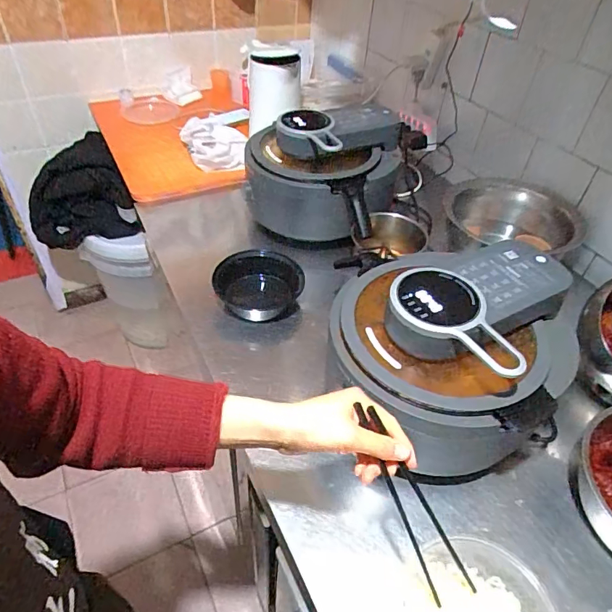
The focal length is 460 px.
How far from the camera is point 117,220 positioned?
1.435 m

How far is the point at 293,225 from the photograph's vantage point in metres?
0.973

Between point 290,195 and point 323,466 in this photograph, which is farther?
point 290,195

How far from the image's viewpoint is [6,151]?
1.401m

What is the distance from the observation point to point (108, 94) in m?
1.352

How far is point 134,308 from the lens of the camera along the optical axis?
5.394 ft

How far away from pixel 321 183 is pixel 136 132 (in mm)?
789

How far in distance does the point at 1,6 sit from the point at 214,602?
1730mm

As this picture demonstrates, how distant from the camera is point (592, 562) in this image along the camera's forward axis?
1.921 ft

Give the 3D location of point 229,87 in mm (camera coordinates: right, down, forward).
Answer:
(-239, -683, 1432)

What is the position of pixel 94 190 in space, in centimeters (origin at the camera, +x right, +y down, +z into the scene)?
(-65.7, -36.0, 142.5)

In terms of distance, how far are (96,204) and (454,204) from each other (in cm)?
107.5

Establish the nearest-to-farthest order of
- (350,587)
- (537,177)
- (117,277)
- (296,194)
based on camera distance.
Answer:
(350,587) < (296,194) < (537,177) < (117,277)

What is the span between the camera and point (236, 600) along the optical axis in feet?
4.055

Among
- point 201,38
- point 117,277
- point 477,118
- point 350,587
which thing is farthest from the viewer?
point 117,277

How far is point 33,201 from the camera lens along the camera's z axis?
1.436 metres

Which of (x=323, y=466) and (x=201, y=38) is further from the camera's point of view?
(x=201, y=38)

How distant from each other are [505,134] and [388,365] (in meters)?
0.801

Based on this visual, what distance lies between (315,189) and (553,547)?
2.253 ft

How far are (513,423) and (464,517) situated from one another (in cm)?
17.4

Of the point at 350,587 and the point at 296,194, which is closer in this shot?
the point at 350,587

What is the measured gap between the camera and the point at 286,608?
118.7 cm

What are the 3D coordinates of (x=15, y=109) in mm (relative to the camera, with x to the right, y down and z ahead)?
(-842, -571, 1328)
